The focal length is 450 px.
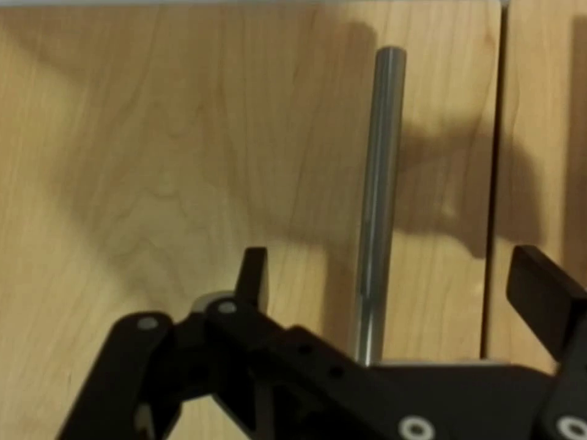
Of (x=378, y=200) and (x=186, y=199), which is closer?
(x=378, y=200)

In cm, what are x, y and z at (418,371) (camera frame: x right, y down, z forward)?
(2.7, 3.2, 9.4)

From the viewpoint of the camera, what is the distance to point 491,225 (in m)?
0.177

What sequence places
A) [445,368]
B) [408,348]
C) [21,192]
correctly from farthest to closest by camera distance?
[21,192]
[408,348]
[445,368]

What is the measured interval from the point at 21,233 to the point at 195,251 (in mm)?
93

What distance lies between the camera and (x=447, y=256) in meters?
0.179

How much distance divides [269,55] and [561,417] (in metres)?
0.181

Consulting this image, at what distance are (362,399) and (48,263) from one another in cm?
19.6

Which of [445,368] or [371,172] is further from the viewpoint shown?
[371,172]

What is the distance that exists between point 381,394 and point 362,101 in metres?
0.144

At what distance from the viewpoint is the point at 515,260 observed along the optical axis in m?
0.155

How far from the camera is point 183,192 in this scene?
209mm

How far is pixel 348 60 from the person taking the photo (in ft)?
0.648

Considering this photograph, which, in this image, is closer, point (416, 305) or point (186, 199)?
point (416, 305)

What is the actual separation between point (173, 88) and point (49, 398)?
0.514ft

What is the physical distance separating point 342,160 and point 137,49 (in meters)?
0.117

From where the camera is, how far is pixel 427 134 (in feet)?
0.611

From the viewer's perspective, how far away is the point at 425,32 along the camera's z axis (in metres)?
0.191

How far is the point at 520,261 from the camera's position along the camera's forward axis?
0.498 ft

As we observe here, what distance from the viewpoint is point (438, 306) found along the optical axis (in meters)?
0.178

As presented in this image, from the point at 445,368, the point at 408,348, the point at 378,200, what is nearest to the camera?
the point at 445,368

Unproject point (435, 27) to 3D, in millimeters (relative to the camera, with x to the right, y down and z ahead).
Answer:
(61, -83, 191)

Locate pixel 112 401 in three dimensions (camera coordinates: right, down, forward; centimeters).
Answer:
(-3.4, 3.4, 8.4)
